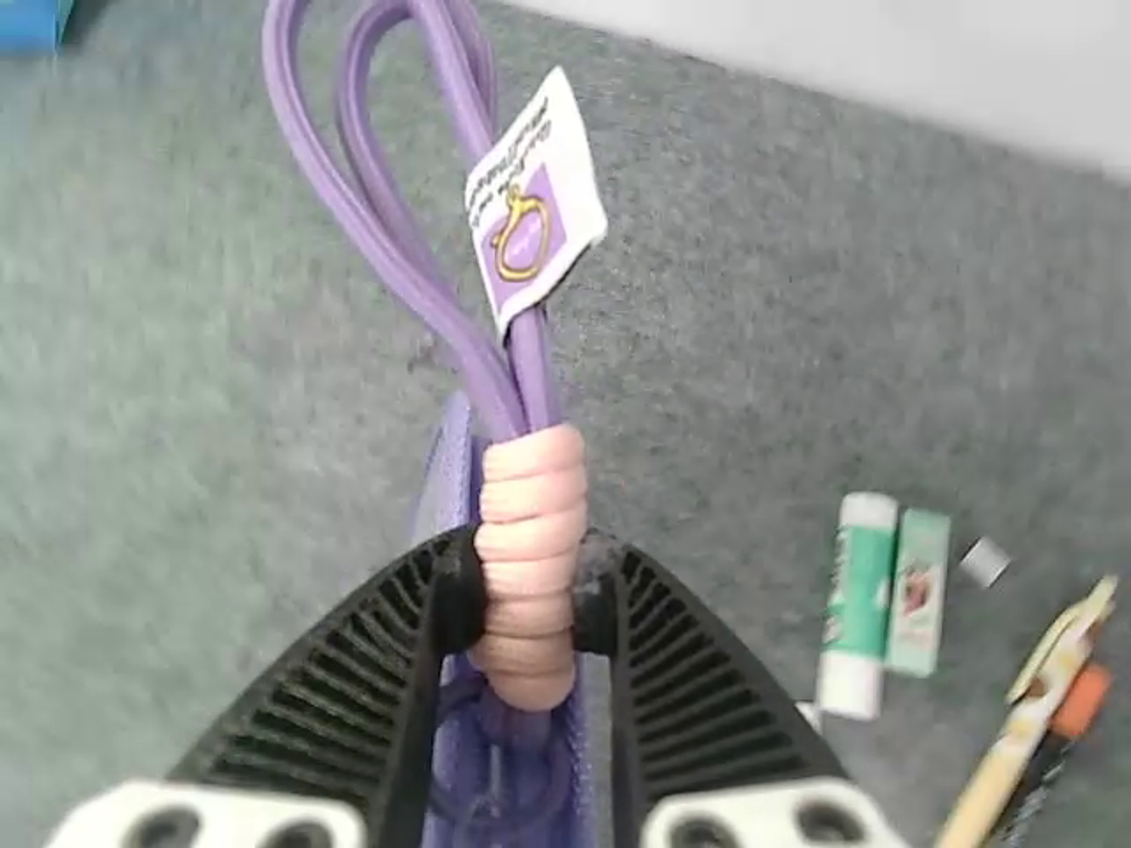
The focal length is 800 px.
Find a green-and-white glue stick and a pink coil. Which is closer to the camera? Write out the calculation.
Green-and-white glue stick: at (857, 603), depth ≈ 28.6 cm
Pink coil: at (527, 546), depth ≈ 11.5 cm
Comparison: 11.5 < 28.6
Answer: pink coil
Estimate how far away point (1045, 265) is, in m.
0.32
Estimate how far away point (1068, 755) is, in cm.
27.6
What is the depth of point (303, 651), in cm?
9.9
